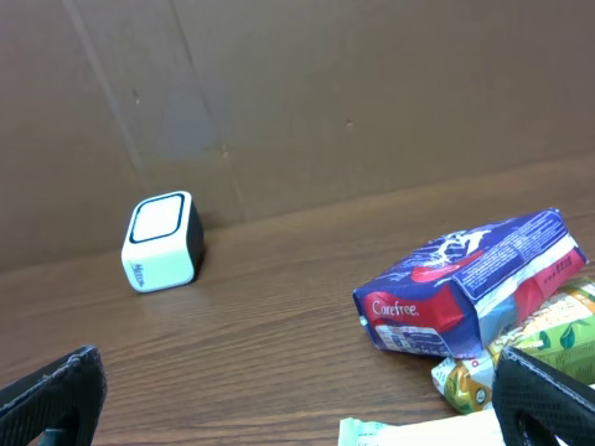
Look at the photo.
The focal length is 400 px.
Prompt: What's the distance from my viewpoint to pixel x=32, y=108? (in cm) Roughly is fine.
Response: 61 cm

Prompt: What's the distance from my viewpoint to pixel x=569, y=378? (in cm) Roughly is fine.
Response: 8 cm

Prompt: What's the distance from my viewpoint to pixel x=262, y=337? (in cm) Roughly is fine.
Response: 39 cm

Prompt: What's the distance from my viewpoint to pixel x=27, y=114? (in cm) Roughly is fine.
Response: 62 cm

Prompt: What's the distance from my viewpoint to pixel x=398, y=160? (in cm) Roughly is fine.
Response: 60 cm

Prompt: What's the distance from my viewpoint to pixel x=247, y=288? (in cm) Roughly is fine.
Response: 48 cm

